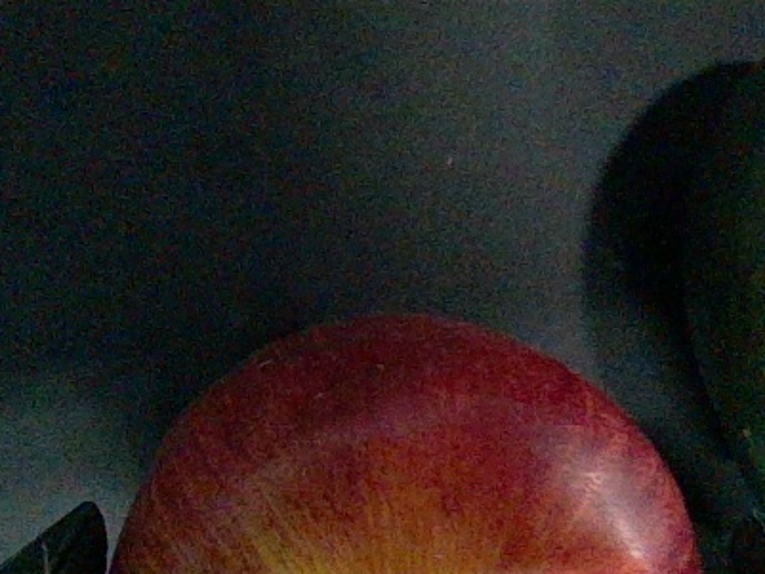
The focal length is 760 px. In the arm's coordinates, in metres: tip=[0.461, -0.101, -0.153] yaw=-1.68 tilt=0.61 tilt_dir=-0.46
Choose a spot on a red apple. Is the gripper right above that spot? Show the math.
Red apple: pixel (405, 567)
Where the gripper would land: (415, 536)
Offset right in the image ≈ -0.009 m
Offset up in the image ≈ 0.003 m
Image right, in the arm's axes = (cos(yaw), sin(yaw)) = (cos(-1.68), sin(-1.68)) = (-0.109, -0.994)
Image up, in the arm's axes = (-sin(yaw), cos(yaw)) = (0.994, -0.109)
Move = offset right * image right + offset up * image up = -0.009 * (-0.109, -0.994) + 0.003 * (0.994, -0.109) = (0.004, 0.009) m
New position = tip + move = (0.461, -0.101) + (0.004, 0.009) = (0.465, -0.092) m
Length of the move = sqrt(0.004^2 + 0.009^2) = 0.010 m
Lined up (within 0.02 m)? 0.010 < 0.02, so yes
